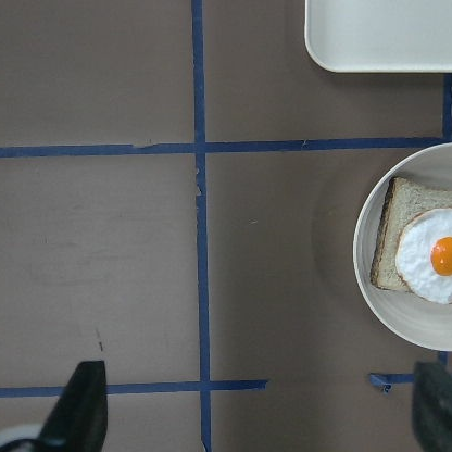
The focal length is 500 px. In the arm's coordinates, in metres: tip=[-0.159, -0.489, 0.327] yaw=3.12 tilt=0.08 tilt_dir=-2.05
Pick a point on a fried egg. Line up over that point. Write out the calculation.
Fried egg: at (444, 246)
Spot straight below the gripper: (221, 237)
Gap right in the picture ≈ 0.205 m
Gap up in the picture ≈ -0.010 m
Picture right, in the arm's axes = (cos(yaw), sin(yaw)) = (cos(3.12), sin(3.12)) = (-1.000, 0.022)
Picture up, in the arm's axes = (-sin(yaw), cos(yaw)) = (-0.022, -1.000)
Move = gap right × picture right + gap up × picture up = 0.205 × (-1.000, 0.022) + (-0.010) × (-0.022, -1.000) = (-0.205, 0.015) m
Target = tip + move = (-0.159, -0.489) + (-0.205, 0.015) = (-0.364, -0.474) m
Length of the move = √((-0.205)² + 0.015²) = 0.206 m
Lined up to begin with (within 0.02 m)? 0.206 ≥ 0.02, so no
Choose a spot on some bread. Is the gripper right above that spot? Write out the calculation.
Bread: at (407, 199)
Spot straight below the gripper: (221, 237)
Gap right in the picture ≈ 0.174 m
Gap up in the picture ≈ 0.034 m
Picture right, in the arm's axes = (cos(yaw), sin(yaw)) = (cos(3.12), sin(3.12)) = (-1.000, 0.022)
Picture up, in the arm's axes = (-sin(yaw), cos(yaw)) = (-0.022, -1.000)
Move = gap right × picture right + gap up × picture up = 0.174 × (-1.000, 0.022) + 0.034 × (-0.022, -1.000) = (-0.175, -0.030) m
Target = tip + move = (-0.159, -0.489) + (-0.175, -0.030) = (-0.334, -0.519) m
Length of the move = √((-0.175)² + (-0.030)²) = 0.178 m
Lined up (within 0.02 m)? 0.178 ≥ 0.02, so no
